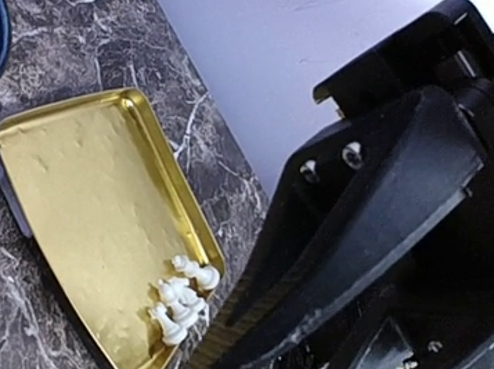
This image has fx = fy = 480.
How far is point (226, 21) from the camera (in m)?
0.592
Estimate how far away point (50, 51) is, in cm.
31.2
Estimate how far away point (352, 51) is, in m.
0.576
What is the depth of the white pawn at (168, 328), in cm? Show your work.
Actual span: about 2.9 cm
Endpoints: (151, 308), (180, 342)
Span in the image = sqrt((180 - 151)^2 + (342 - 308)^2) = 45 px
Distance = focal length * actual span / span in the image = 480 * 2.9 / 45 = 30.9 cm
